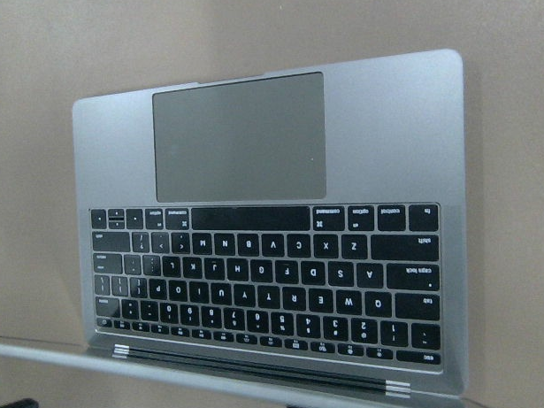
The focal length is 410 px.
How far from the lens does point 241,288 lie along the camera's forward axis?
299 mm

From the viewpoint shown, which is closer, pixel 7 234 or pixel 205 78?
pixel 205 78

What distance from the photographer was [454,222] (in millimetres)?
247

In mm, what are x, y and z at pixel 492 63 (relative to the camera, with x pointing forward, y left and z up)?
(242, -131, 84)

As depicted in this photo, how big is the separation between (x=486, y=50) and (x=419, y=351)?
0.188m

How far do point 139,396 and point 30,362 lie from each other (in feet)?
0.420

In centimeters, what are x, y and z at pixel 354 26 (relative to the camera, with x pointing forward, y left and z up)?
(26.9, -5.4, 11.7)

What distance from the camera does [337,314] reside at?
275mm

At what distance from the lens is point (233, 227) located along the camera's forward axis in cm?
29.9

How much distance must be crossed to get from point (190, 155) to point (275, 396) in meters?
0.186

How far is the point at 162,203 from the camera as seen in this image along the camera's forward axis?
0.319 meters

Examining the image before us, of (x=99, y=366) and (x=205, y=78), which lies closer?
(x=205, y=78)

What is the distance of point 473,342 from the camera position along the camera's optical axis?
0.835 feet

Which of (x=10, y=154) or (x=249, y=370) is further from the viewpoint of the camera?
(x=10, y=154)

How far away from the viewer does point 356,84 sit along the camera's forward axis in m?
0.263

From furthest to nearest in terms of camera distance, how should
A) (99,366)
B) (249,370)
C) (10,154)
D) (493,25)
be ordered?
(10,154) > (99,366) > (249,370) > (493,25)

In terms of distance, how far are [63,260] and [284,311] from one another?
0.217m

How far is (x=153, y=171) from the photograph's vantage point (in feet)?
1.054

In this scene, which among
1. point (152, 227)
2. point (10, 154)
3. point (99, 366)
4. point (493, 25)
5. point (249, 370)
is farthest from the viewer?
point (10, 154)

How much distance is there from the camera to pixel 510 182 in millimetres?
242

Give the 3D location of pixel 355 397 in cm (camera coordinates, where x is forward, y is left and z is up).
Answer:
(27.2, -5.5, -12.9)

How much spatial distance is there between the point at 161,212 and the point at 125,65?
12.6 cm

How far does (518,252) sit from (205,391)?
0.811 ft
